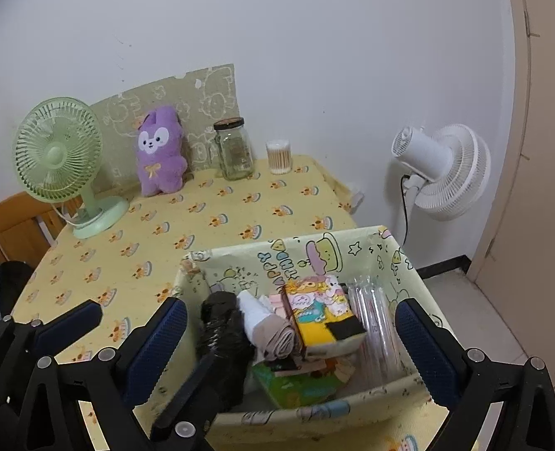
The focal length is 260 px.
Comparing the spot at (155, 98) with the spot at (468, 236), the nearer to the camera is the spot at (155, 98).
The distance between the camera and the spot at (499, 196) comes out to 808 mm.
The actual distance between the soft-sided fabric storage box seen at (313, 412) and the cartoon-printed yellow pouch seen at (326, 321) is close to 80 mm.
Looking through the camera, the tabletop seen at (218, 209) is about 496 mm away.
